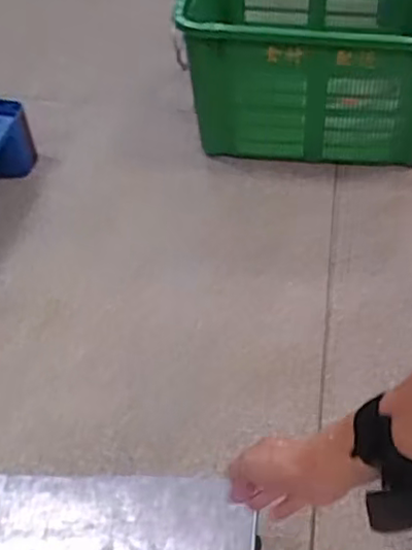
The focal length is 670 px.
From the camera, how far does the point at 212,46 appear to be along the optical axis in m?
1.624

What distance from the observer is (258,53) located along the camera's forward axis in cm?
159.5

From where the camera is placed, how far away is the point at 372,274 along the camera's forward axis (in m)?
1.474

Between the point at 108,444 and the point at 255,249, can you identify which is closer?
the point at 108,444

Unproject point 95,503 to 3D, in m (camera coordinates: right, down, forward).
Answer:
(-0.166, 0.345, 1.008)

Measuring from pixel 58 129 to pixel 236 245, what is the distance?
618 millimetres

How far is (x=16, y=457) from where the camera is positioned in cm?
124.9

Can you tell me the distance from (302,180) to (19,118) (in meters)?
0.715

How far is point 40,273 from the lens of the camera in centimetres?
159.9

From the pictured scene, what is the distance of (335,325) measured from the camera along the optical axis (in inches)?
54.68

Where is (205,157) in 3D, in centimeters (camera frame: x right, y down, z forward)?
(0.9, -29.1, 180.1)

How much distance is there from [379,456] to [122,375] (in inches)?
36.63

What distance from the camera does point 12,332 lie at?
149.5 centimetres

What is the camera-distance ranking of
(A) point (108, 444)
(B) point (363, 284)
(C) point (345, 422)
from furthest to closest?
(B) point (363, 284), (A) point (108, 444), (C) point (345, 422)

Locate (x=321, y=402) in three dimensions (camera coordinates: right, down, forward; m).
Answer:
(0.227, 0.250, 1.279)

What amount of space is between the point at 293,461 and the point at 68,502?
59.7cm

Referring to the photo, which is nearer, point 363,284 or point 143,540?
point 143,540

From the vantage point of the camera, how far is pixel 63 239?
65.52 inches

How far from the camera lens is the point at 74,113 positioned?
6.102ft

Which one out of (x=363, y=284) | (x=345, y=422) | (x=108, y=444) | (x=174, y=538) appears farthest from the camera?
(x=363, y=284)

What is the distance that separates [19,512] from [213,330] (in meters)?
0.542

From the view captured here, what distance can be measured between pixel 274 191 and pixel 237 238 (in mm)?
193
